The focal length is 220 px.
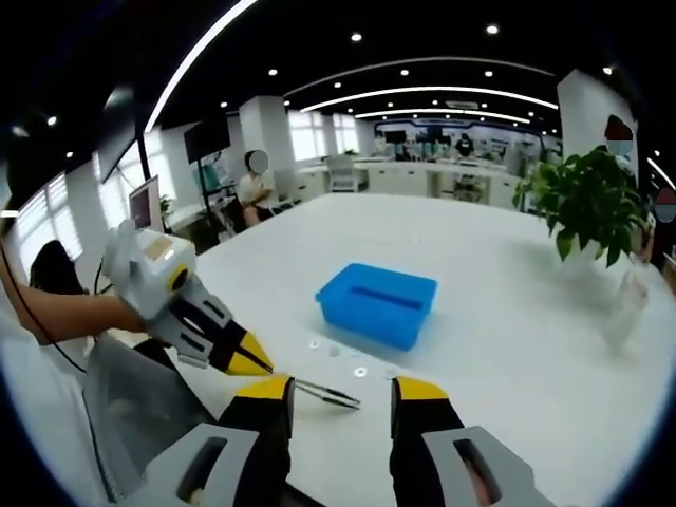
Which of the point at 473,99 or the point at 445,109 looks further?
the point at 445,109

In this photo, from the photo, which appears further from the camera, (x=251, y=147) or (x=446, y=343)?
(x=251, y=147)

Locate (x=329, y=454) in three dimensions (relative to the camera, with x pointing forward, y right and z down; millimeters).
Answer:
(181, -13, 199)

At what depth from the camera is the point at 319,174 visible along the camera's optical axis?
319.2 centimetres

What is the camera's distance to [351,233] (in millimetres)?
691

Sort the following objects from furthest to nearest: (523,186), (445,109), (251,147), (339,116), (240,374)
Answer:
(339,116) → (445,109) → (251,147) → (523,186) → (240,374)

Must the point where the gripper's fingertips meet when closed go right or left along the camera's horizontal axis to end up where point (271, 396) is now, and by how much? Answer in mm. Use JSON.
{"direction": "left", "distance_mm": 34}

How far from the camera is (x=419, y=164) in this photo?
2617 mm

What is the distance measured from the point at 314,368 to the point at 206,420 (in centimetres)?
18.0

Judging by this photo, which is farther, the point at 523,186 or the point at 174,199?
the point at 174,199

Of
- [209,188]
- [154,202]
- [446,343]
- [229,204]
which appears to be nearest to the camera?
[446,343]

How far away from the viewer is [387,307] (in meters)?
0.38

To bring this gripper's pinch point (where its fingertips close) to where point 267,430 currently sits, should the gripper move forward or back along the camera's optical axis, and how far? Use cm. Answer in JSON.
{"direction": "back", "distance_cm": 6.4}

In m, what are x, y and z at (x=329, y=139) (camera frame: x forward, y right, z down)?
(5.388, -0.323, -3.590)

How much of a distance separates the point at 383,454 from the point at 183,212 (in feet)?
9.30

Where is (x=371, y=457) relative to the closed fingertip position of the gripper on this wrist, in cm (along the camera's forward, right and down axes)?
(4.8, 2.8, 13.6)

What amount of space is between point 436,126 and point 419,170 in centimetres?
367.5

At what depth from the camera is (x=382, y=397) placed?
0.786ft

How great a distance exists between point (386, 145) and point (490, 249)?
216.42 inches

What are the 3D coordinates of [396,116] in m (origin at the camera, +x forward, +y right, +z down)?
(4.916, 1.525, -4.207)

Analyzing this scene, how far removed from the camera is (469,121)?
3955 millimetres

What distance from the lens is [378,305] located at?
38.7cm

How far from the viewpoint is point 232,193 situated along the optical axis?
225.2 cm

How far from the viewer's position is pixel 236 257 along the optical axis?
25.99 inches

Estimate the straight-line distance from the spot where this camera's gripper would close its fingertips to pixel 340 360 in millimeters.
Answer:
184

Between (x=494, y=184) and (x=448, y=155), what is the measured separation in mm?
2914

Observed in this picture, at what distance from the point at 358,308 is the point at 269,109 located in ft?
14.98
